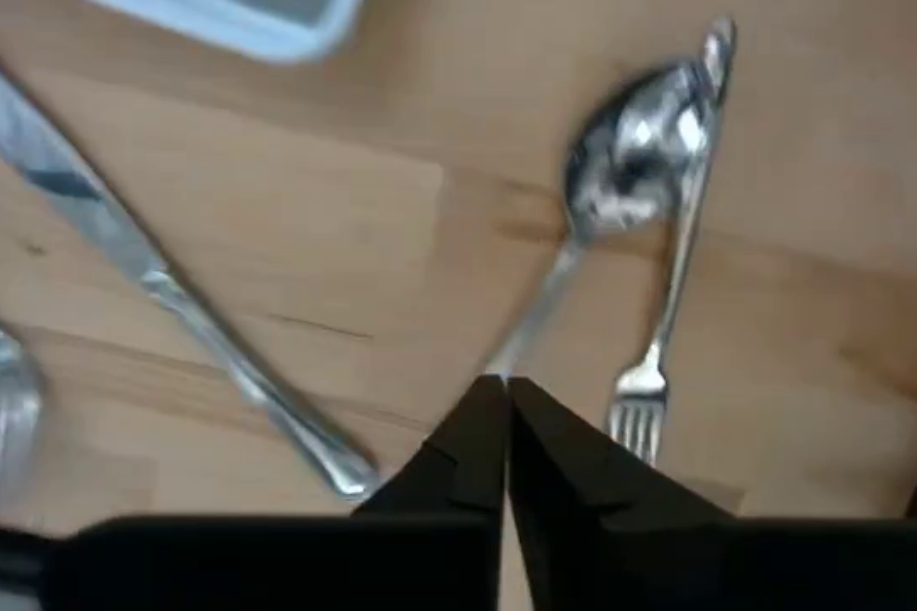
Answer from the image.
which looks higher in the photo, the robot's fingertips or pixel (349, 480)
The robot's fingertips are higher in the photo.
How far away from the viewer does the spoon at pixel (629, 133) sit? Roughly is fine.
The spoon at pixel (629, 133) sits about 19 centimeters away.
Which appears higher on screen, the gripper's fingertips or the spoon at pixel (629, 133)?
In the image, the spoon at pixel (629, 133) appears higher than the gripper's fingertips.
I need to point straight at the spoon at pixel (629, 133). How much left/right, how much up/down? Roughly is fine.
I'd say 5 centimeters to the right and 4 centimeters up.
